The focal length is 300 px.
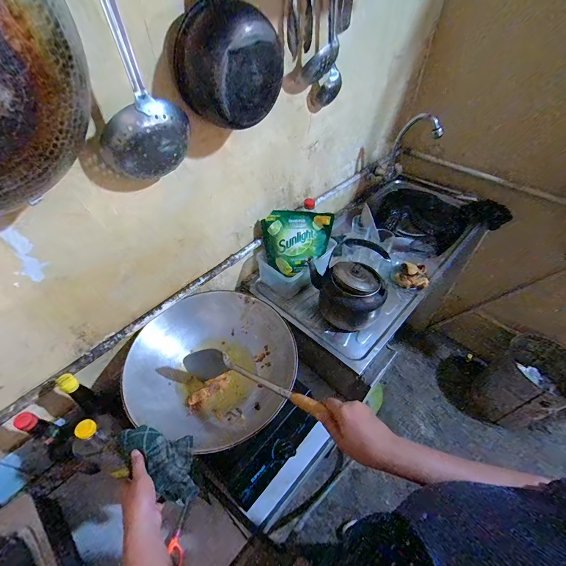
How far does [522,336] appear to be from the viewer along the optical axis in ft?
4.748

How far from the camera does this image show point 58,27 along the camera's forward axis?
1.016ft

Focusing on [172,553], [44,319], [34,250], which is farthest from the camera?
[172,553]

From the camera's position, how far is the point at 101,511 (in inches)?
27.50

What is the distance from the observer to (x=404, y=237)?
1.247 meters

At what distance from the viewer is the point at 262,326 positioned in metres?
0.784

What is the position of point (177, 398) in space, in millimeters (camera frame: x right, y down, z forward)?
(-242, 265, 687)

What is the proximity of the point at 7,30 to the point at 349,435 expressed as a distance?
58.2 centimetres

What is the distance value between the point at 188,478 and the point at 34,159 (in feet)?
1.753

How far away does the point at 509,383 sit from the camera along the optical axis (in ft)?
4.444

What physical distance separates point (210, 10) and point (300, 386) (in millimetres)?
754

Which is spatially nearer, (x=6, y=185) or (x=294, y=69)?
(x=6, y=185)

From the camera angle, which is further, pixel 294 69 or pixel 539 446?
pixel 539 446

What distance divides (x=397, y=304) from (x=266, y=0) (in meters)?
0.786

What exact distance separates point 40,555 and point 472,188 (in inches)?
67.37

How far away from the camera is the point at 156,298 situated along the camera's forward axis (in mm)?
739

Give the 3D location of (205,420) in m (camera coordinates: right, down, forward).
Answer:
(-0.171, 0.302, 0.658)

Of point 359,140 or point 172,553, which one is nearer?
point 172,553

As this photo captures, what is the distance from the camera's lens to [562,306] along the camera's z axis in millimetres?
1256

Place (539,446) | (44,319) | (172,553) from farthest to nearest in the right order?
(539,446)
(172,553)
(44,319)

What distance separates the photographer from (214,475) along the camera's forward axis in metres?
0.655

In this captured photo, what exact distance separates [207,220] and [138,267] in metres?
0.198

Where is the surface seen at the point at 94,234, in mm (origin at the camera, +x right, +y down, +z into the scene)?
(-346, -88, 550)
